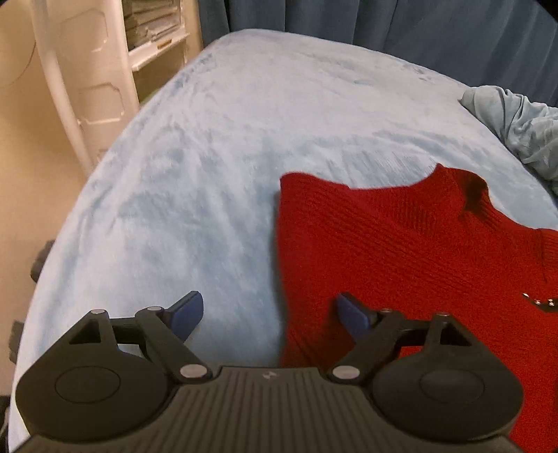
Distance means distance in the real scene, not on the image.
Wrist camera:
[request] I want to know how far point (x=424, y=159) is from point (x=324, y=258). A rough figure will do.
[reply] Approximately 0.30 meters.
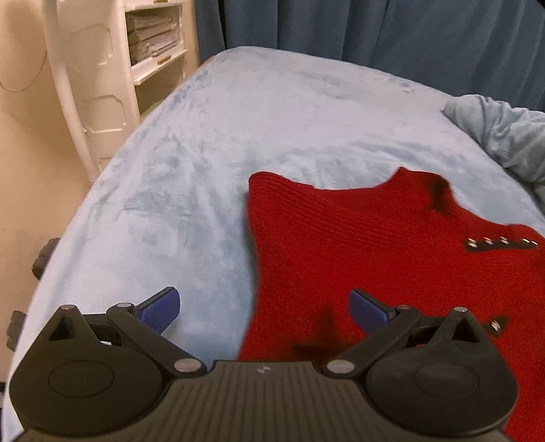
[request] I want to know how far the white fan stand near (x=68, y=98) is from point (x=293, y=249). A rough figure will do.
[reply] Approximately 0.64 meters.
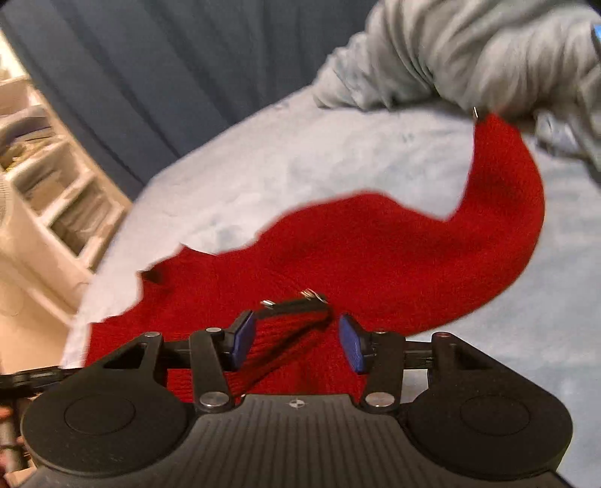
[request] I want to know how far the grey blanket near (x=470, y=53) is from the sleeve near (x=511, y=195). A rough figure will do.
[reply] Approximately 0.25 meters.
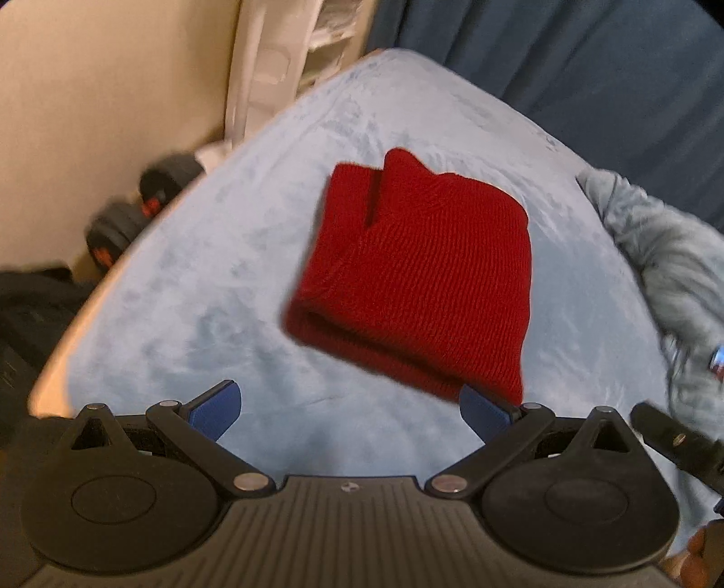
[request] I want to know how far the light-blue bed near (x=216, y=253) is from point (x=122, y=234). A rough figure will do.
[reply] Approximately 0.50 meters.
